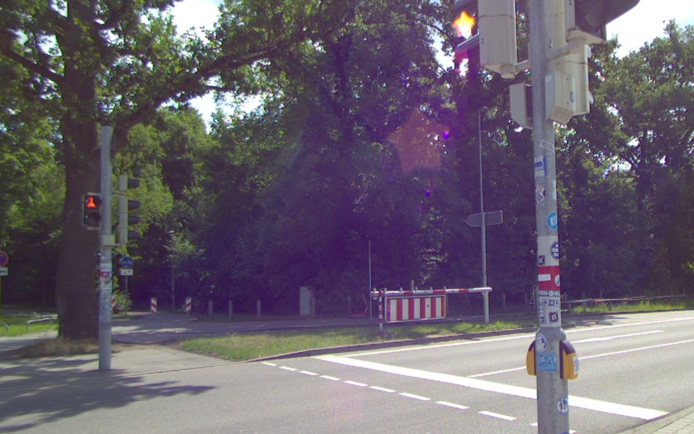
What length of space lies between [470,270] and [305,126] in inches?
450

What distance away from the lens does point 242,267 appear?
3113 cm

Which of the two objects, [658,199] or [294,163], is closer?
[294,163]

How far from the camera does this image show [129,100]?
14528 millimetres

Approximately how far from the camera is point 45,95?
15.1 meters

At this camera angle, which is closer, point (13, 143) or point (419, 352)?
point (419, 352)

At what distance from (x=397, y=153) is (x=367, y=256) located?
493 centimetres

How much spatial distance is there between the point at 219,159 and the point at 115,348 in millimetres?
22426

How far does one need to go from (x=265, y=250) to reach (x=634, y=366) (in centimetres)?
2230

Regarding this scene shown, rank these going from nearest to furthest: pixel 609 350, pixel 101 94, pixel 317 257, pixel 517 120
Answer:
1. pixel 517 120
2. pixel 609 350
3. pixel 101 94
4. pixel 317 257

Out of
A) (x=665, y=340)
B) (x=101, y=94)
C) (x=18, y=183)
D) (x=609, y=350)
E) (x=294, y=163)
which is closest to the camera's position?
(x=609, y=350)

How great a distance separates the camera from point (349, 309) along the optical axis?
85.2ft

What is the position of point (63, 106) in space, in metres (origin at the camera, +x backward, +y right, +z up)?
(-14.02, -6.35, 2.37)

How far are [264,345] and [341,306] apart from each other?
50.2 feet

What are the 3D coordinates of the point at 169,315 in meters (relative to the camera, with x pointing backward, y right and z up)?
(-29.28, -8.64, -4.67)

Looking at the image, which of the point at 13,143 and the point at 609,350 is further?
the point at 13,143

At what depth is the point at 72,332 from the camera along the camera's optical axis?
1428 cm

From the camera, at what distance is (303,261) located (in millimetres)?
30004

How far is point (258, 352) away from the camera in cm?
1150

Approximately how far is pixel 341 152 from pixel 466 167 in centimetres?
1129

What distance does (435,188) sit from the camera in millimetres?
29468

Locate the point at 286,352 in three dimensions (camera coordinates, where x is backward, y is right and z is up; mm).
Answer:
(-11657, -1198, -2596)

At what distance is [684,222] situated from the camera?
43783 millimetres
